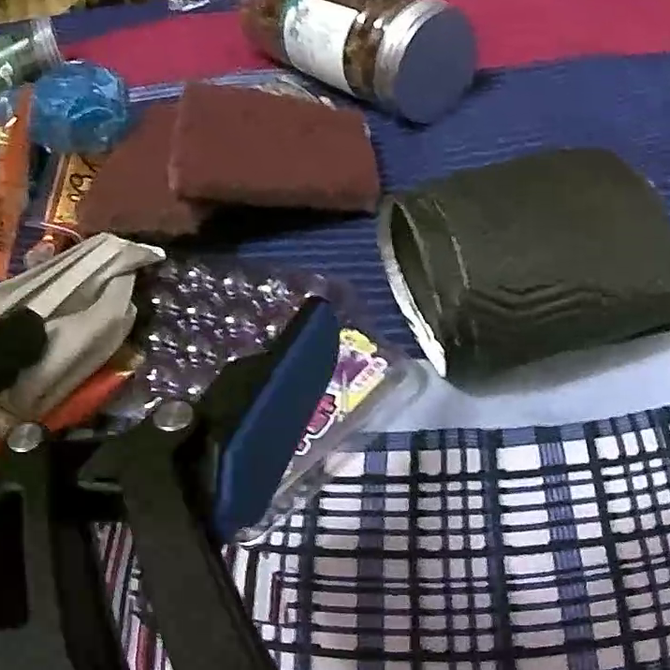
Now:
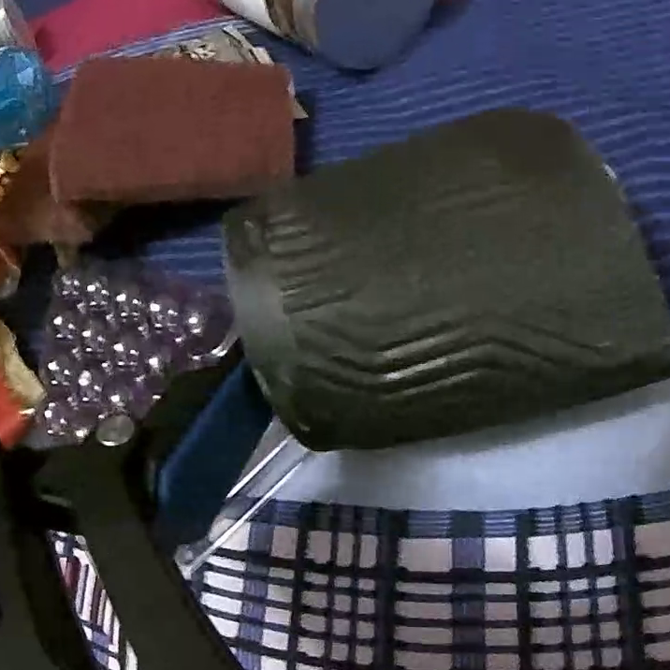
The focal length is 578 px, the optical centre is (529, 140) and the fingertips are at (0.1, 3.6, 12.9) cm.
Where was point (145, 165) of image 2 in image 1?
[261, 173]
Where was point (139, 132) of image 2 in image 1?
[251, 146]
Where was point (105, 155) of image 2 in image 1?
[223, 161]
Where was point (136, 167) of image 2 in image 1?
[253, 173]
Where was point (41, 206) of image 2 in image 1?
[144, 200]
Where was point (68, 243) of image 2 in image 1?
[167, 234]
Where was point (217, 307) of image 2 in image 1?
[332, 288]
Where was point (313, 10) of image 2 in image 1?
[396, 70]
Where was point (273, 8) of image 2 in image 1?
[350, 65]
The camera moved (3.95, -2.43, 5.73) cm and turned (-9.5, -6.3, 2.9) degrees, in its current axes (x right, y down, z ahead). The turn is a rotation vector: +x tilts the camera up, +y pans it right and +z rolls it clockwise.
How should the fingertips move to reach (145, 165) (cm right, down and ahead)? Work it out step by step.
Same point in image 1: (261, 173)
Lens distortion: too large to triangulate
Depth: about 15.1 cm
Right of the camera: about -11.9 cm
Down from the camera: about 0.8 cm
Offset = (right, down, depth) - fingertips = (-11.9, 0.8, 15.1) - (0.1, 3.6, 12.9) = (-12.0, -2.8, 2.2) cm
Would the fingertips close on that exact spot? no
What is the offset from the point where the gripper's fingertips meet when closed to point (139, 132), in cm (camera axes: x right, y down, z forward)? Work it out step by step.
Same point in image 1: (251, 146)
Lens distortion: too large to triangulate
Depth: about 15.6 cm
Right of the camera: about -12.6 cm
Down from the camera: about -0.3 cm
Offset = (right, down, depth) - fingertips = (-12.6, -0.3, 15.6) - (0.1, 3.6, 12.9) = (-12.7, -3.9, 2.7) cm
Would the fingertips close on that exact spot? no
